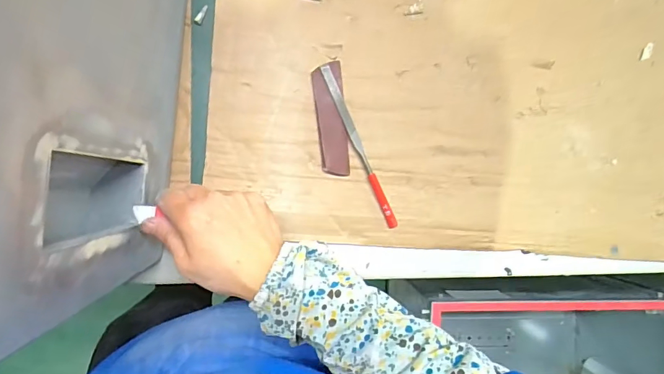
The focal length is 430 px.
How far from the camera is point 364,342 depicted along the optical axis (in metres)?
0.30

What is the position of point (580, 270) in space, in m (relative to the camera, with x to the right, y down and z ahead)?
(0.279, 0.094, 0.486)

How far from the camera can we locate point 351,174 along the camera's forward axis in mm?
449

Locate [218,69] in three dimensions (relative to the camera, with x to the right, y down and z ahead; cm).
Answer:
(-11.3, -11.7, 43.1)

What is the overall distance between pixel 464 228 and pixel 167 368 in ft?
1.04

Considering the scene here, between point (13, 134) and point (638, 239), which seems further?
point (638, 239)

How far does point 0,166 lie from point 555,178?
1.595 feet

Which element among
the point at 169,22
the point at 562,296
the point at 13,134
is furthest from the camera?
the point at 562,296

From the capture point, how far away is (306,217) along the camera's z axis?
0.45m

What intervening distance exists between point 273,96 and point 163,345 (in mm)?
254

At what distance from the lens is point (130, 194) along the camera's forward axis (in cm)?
35.0

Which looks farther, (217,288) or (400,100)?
(400,100)

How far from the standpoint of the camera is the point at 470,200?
0.47 meters

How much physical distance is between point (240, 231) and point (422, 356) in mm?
156

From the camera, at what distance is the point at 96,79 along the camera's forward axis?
0.802ft

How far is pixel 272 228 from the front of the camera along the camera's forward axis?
1.129 ft

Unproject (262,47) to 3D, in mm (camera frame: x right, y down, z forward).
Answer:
(-70, -142, 440)

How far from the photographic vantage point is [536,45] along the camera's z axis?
18.54 inches

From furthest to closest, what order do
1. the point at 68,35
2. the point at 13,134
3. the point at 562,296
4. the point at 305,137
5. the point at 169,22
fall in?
the point at 562,296 → the point at 305,137 → the point at 169,22 → the point at 68,35 → the point at 13,134

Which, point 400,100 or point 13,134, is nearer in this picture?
point 13,134

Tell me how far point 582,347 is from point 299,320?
41.64 inches

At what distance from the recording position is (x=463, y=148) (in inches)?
18.38

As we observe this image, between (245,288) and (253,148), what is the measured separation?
171 mm
